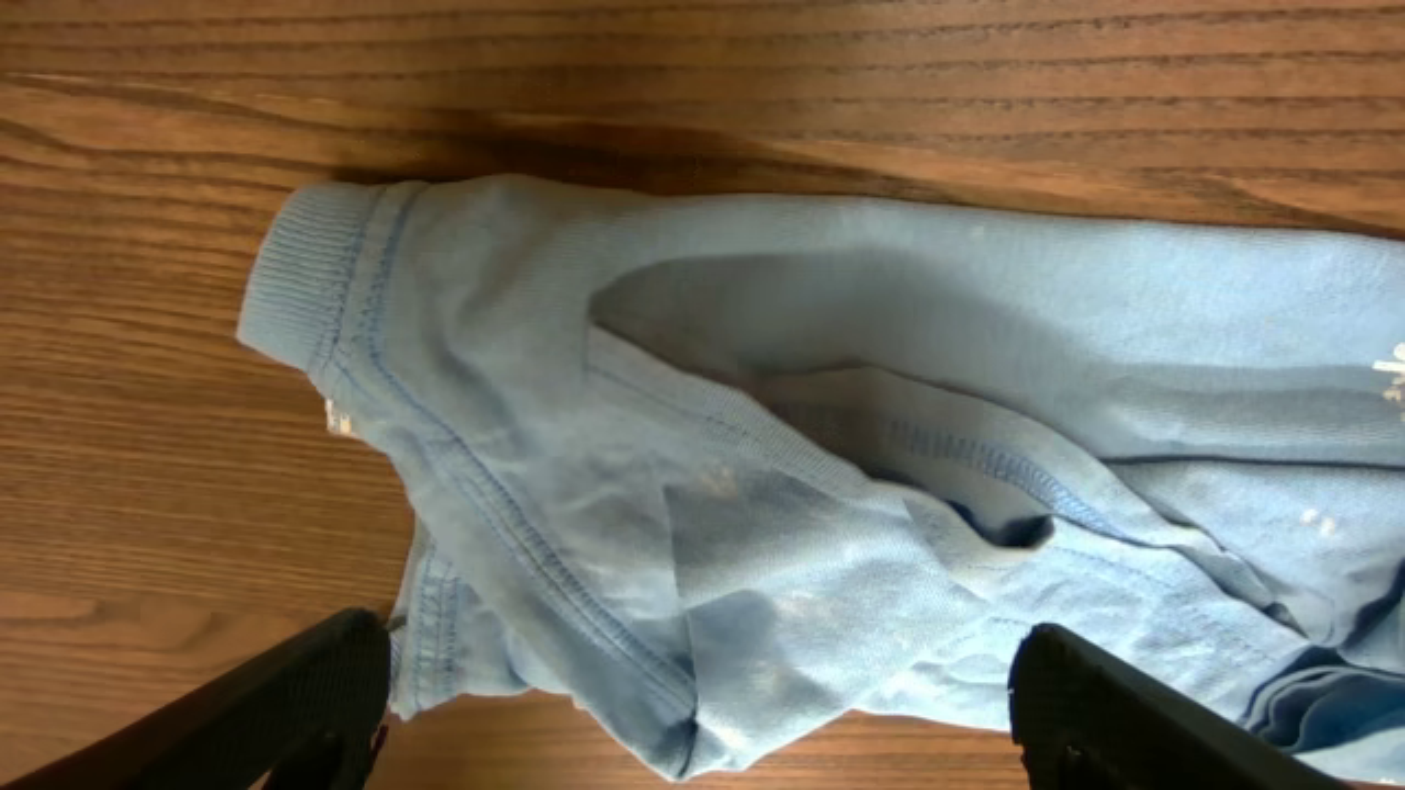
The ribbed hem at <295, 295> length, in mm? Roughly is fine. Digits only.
40

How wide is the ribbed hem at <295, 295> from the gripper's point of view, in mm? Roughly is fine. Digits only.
21

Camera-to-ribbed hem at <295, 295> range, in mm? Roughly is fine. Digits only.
149

